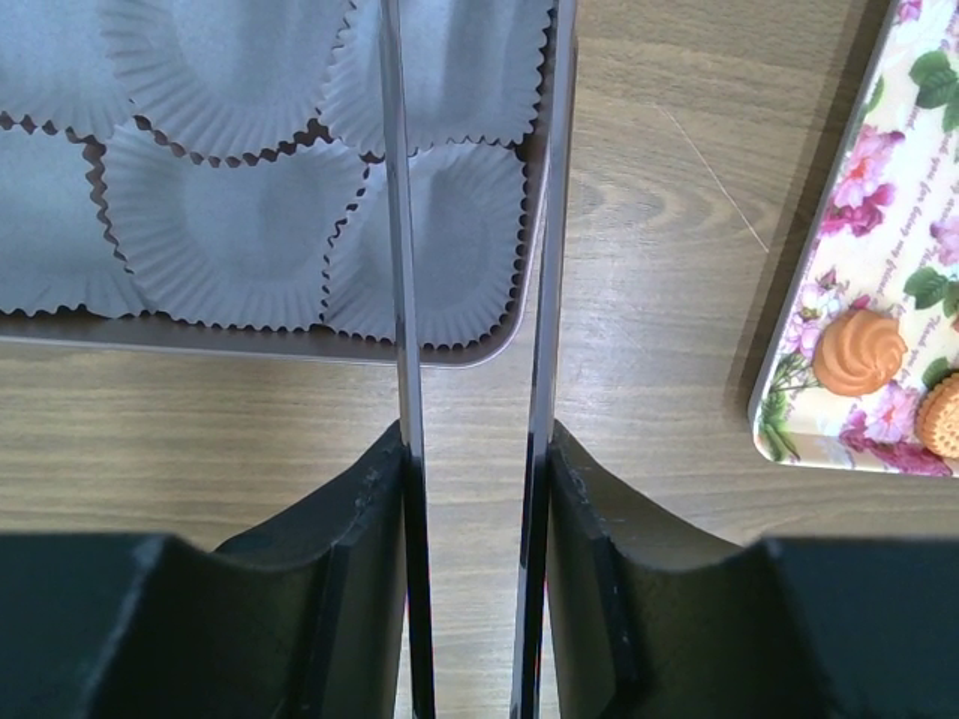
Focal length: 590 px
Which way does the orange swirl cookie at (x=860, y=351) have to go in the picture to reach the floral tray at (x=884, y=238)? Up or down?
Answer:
up
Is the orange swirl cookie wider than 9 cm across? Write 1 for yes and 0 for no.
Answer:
0
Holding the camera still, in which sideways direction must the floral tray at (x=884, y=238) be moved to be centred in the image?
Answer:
left
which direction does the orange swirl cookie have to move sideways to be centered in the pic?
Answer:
left
